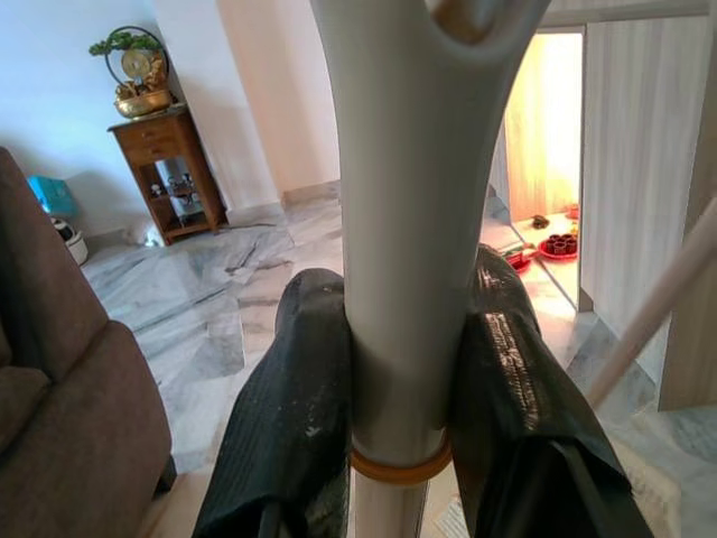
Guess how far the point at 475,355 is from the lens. Roughly 73 millimetres.
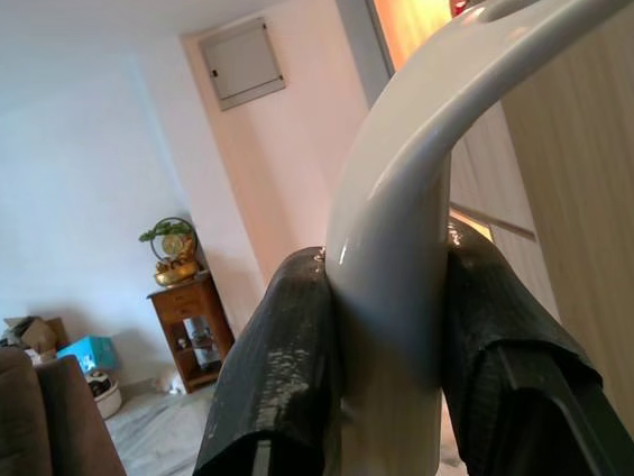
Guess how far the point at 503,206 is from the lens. Roughly 1050 millimetres.
